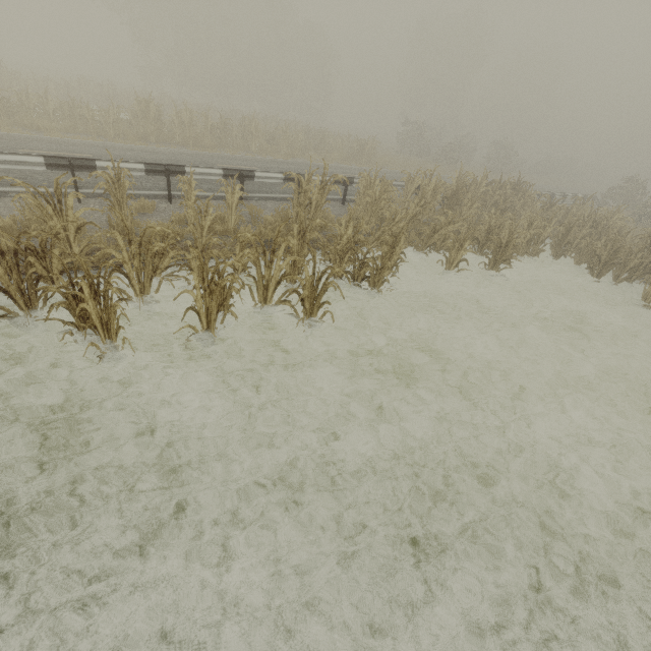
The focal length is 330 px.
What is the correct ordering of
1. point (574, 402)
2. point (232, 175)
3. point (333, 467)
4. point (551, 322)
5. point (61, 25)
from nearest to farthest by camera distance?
1. point (333, 467)
2. point (574, 402)
3. point (551, 322)
4. point (232, 175)
5. point (61, 25)

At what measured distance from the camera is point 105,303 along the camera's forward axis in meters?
4.08

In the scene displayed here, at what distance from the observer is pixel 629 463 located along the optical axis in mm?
5023

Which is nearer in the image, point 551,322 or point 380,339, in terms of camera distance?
point 380,339

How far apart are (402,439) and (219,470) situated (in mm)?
2475

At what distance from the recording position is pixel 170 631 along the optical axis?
2.62 meters

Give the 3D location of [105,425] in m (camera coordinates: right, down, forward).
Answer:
(-2.71, 1.23, 4.00)

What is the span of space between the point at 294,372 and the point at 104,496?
2.86 meters

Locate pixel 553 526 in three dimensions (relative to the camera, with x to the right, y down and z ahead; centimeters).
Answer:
(277, 244, 395)

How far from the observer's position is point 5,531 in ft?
9.73

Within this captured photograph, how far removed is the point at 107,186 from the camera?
6059mm

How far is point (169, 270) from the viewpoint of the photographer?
258 inches

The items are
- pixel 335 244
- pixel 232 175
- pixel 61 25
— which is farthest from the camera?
pixel 61 25

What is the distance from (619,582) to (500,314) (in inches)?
241

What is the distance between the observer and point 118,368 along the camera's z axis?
4695 mm

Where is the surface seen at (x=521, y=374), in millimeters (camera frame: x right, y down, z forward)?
(3903, 983, 6488)

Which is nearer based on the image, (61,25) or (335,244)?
(335,244)

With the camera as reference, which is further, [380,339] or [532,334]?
[532,334]

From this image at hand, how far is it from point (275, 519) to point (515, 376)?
5.28 m
